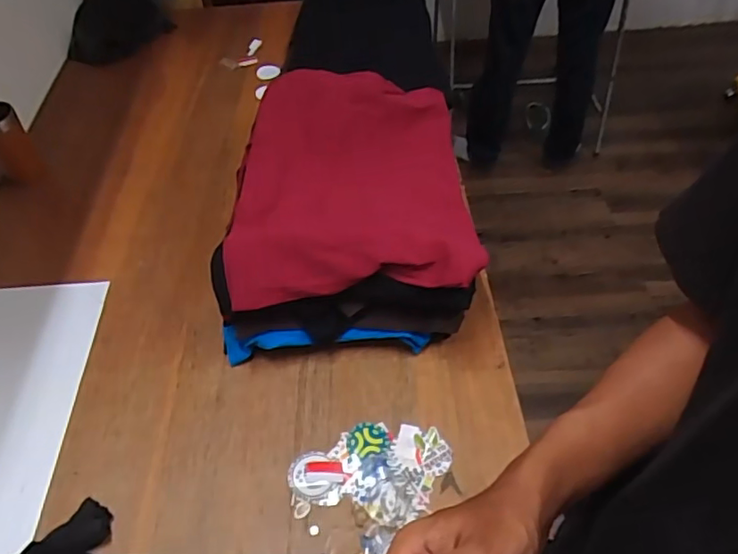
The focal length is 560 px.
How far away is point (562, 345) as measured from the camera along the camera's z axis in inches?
67.68

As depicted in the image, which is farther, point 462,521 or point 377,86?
point 377,86

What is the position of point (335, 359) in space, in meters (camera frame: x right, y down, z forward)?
(-0.048, 0.118, 0.810)

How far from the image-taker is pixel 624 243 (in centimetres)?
197.2

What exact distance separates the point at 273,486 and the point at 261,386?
14.1 centimetres

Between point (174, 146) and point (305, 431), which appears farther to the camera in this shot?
point (174, 146)

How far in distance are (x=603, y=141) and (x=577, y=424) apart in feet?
7.182

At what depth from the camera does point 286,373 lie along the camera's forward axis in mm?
795

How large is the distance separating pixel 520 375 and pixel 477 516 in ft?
4.552

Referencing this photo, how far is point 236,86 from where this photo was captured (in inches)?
48.08

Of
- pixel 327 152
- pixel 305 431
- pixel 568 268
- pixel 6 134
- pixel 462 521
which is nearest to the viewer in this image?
pixel 462 521

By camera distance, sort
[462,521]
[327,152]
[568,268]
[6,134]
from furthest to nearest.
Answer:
1. [568,268]
2. [6,134]
3. [327,152]
4. [462,521]

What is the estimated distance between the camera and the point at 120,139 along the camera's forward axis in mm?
1089

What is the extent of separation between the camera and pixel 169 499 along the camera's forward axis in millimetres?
691

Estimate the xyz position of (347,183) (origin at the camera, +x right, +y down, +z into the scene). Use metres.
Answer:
(-0.033, -0.144, 0.843)

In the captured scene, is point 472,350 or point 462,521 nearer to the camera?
point 462,521

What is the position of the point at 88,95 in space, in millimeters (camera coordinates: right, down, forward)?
(-599, -390, 1163)

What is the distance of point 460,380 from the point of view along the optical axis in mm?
786

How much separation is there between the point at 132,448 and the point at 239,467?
14.9 cm

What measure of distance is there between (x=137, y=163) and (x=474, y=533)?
3.205 ft

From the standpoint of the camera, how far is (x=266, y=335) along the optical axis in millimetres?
767

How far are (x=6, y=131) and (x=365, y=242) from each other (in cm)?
71.4

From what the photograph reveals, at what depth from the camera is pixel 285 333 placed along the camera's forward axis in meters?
0.770
